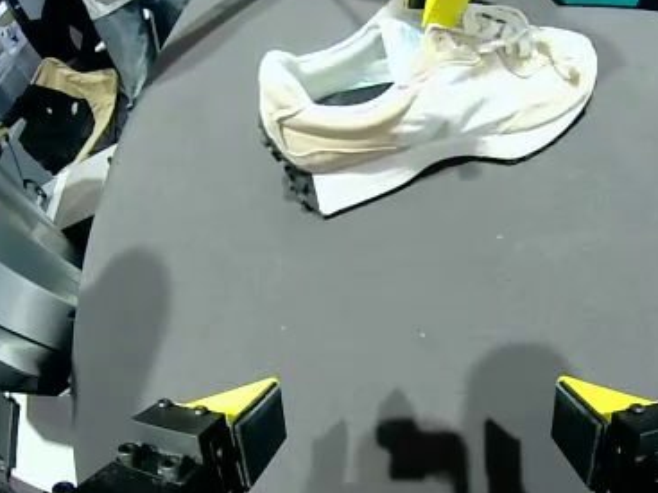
Q: Which one is less deep in the scene, point (515,420) or point (285,447)?
A: Between point (515,420) and point (285,447), the lens is nearest to point (515,420).
Q: Say the depth of point (339,382).
A: The distance between the lens and point (339,382) is 237 mm.
Q: In this picture, how far from the camera is point (138,70)?
A: Measured from the camera, point (138,70) is 1114 mm away.
Q: Do you think point (341,467) or point (246,156) is closer to the camera?
A: Of point (341,467) and point (246,156), the camera is closer to point (341,467).
Q: How far does point (323,492) lie from the point of view of this shot?
A: The picture puts point (323,492) at a depth of 208 mm.
Q: What's the 3D distance point (246,156) to point (323,492)?
A: A string stretched from point (246,156) to point (323,492) would measure 291 mm.
Q: Distance, point (339,382) to point (138,70)?
A: Measured in 3D, the distance from point (339,382) to point (138,70) is 1314 mm.
